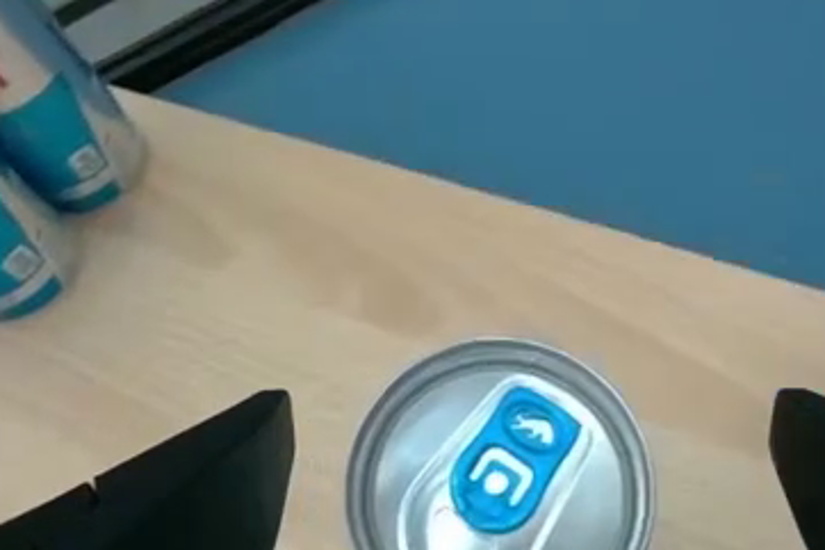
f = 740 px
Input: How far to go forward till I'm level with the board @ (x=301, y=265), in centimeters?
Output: 20.8 cm
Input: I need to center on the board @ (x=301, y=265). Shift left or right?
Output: left
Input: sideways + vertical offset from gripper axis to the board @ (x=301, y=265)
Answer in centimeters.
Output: left by 8.1 cm, down by 4.3 cm
